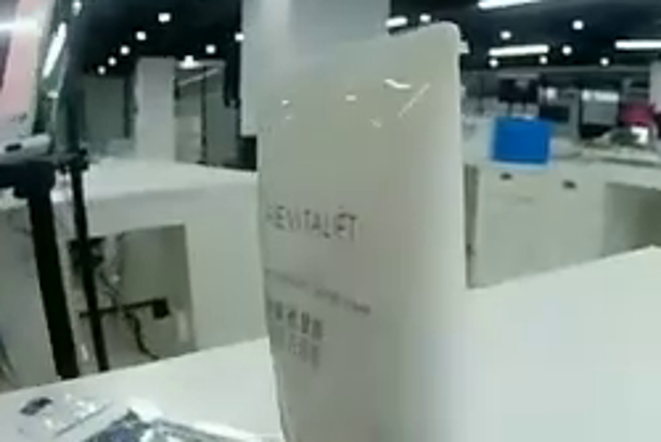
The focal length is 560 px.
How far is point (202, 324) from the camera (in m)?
1.90
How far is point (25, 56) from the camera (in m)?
0.43
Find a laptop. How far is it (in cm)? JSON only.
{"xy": [14, 14], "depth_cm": 45.5}
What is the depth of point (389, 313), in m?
0.08
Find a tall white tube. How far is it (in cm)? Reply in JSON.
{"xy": [360, 170], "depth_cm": 7.6}
